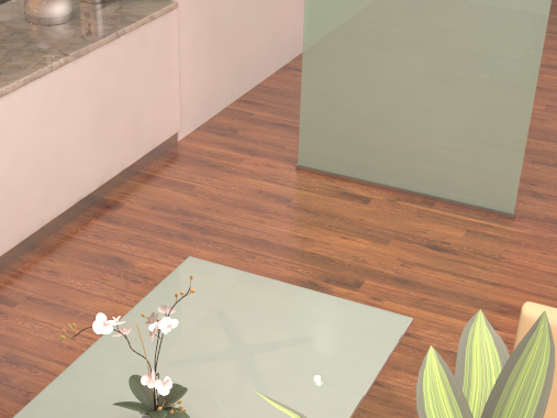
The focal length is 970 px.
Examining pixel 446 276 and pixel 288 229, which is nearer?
pixel 446 276

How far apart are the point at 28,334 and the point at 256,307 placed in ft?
4.26

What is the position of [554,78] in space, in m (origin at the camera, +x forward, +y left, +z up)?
(7.36, -2.07, 0.97)

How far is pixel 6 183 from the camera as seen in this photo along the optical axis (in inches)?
182

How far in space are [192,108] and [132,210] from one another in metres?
1.14

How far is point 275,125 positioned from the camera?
6.43 m

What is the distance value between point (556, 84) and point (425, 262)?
291 cm

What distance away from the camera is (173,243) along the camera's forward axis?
5.04m

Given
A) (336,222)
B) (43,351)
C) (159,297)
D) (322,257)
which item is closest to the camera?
(159,297)

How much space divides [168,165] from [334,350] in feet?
9.12

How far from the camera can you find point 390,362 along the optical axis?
4.19 metres

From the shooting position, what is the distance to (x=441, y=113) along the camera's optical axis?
5317 mm

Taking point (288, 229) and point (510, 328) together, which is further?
point (288, 229)

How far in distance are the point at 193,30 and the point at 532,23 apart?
2121mm

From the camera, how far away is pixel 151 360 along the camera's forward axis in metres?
3.24

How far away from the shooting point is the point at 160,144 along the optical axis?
5.95 metres

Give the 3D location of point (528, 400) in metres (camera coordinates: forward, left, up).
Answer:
(0.93, -0.24, -0.19)

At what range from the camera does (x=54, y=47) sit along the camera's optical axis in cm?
495

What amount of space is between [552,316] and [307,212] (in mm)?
2391

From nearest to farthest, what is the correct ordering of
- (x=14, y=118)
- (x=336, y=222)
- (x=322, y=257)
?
(x=14, y=118), (x=322, y=257), (x=336, y=222)

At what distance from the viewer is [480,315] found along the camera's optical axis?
109cm

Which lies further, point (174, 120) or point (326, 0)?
point (174, 120)

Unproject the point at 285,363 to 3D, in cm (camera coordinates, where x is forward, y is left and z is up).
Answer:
(325, -2, -52)
